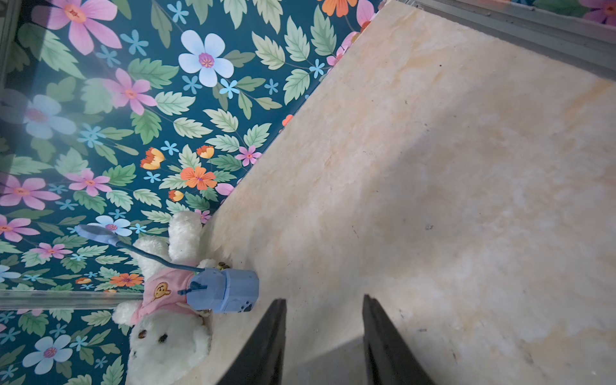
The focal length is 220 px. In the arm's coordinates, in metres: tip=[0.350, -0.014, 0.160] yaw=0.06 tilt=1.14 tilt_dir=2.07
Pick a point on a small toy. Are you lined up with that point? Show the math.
Small toy: pixel (227, 295)
Where the gripper would land if it went straight down: (434, 314)
Gap right in the picture ≈ -0.271 m
Gap up in the picture ≈ 0.021 m
Picture right, in the arm's axes = (cos(yaw), sin(yaw)) = (cos(0.06), sin(0.06)) = (0.998, 0.060)
Picture up, in the arm's axes = (-sin(yaw), cos(yaw)) = (-0.060, 0.998)
Move = gap right * picture right + gap up * picture up = -0.271 * (0.998, 0.060) + 0.021 * (-0.060, 0.998) = (-0.272, 0.005) m
New position = tip + move = (0.350, -0.014) + (-0.272, 0.005) = (0.078, -0.009) m
Length of the move = sqrt((-0.272)^2 + 0.005^2) = 0.272 m
Lined up (within 0.02 m)? 0.272 >= 0.02, so no
